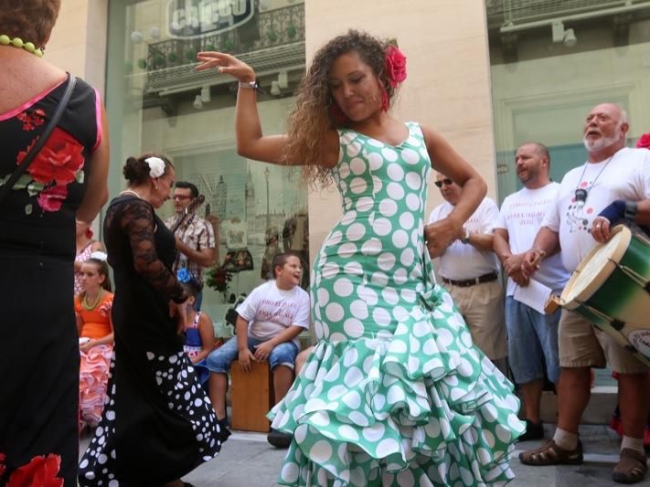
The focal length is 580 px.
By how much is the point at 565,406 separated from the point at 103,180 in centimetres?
296

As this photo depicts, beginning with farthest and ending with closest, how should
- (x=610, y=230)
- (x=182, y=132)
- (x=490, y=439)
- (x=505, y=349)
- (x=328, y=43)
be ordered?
1. (x=182, y=132)
2. (x=505, y=349)
3. (x=610, y=230)
4. (x=328, y=43)
5. (x=490, y=439)

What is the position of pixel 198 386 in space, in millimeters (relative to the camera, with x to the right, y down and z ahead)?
(-743, 846, 3420)

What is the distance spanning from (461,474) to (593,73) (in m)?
4.92

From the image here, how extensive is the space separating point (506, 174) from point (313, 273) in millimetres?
3740

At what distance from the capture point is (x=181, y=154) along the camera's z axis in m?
7.63

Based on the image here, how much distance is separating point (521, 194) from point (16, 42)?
12.3ft

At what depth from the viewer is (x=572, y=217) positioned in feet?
11.5

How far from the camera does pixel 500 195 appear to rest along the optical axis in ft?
17.6

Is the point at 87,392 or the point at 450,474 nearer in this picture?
the point at 450,474

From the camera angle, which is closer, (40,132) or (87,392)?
(40,132)

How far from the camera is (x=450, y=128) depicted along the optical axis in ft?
17.2

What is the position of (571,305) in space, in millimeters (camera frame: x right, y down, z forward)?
(1228, 309, 2853)

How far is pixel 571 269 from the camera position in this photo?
11.7 feet

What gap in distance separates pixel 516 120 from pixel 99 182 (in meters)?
4.70

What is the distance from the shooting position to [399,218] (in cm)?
208

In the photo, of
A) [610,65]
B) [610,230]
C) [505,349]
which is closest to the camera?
[610,230]

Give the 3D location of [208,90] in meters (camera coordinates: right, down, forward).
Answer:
(-1.49, -1.96, 7.45)

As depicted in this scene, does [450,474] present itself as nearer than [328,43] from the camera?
Yes

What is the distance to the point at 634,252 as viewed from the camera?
2.70 metres

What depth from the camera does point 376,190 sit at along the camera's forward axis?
6.87 feet

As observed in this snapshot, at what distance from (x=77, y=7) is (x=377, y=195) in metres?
7.15

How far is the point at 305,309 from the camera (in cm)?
520
